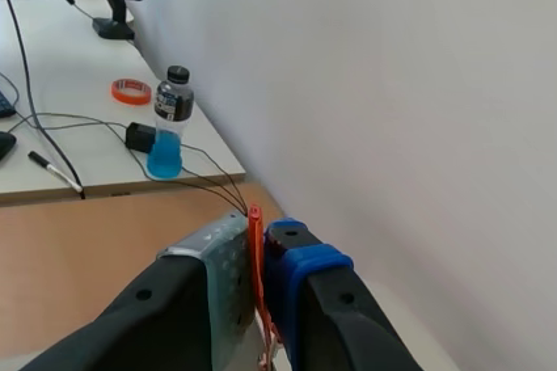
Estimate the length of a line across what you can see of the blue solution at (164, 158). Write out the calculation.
Real size ≈ 9.2 cm
Edges: (164, 131), (164, 177)
Size in the image = 177 - 131 = 46 px
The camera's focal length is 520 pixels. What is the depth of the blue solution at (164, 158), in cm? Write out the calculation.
Depth = focal length · real size / size in the image = 520 · 9.2 / 46 = 104.0 cm
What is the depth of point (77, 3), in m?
1.544
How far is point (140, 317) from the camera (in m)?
0.081
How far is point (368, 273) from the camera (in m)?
0.893
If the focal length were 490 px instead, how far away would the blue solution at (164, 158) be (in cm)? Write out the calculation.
Depth = focal length · real size / size in the image = 490 · 9.2 / 46 = 98.0 cm
